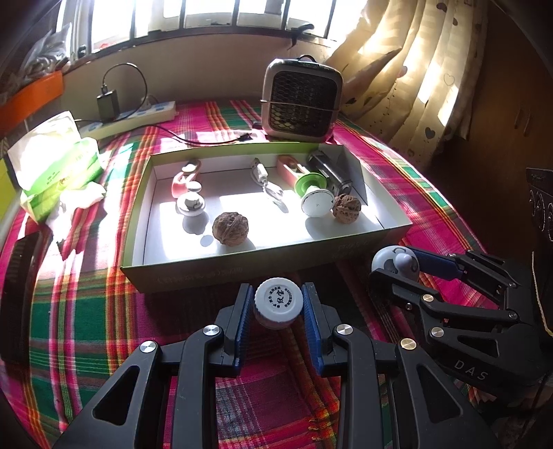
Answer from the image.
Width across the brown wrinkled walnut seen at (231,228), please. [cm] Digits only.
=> 2.8
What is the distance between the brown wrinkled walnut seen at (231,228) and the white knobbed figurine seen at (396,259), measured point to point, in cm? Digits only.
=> 12.5
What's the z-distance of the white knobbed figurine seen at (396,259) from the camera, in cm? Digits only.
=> 13.7
